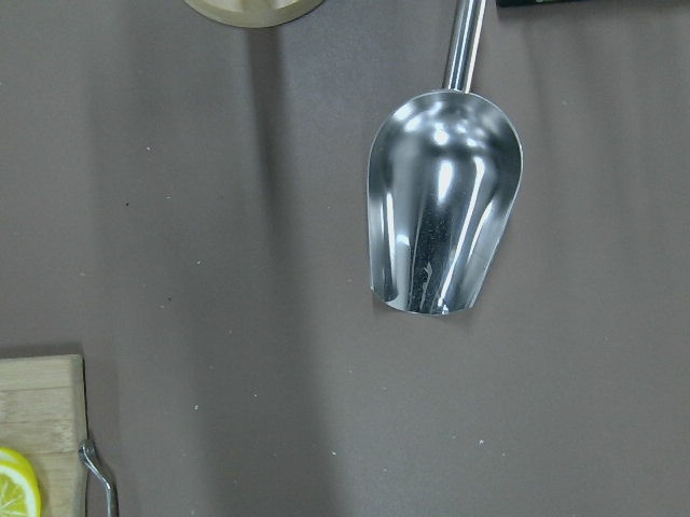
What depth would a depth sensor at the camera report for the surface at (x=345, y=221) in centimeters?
~36.0 centimeters.
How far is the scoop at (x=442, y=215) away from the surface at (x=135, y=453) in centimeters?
~27.4 centimeters.
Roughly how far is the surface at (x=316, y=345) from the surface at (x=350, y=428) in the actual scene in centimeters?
~6.3 centimeters.
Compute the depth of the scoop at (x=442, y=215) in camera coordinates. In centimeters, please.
~32.9 centimeters.
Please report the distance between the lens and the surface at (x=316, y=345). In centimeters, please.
~35.6 centimeters.
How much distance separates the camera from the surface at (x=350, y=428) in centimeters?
~35.3 centimeters.
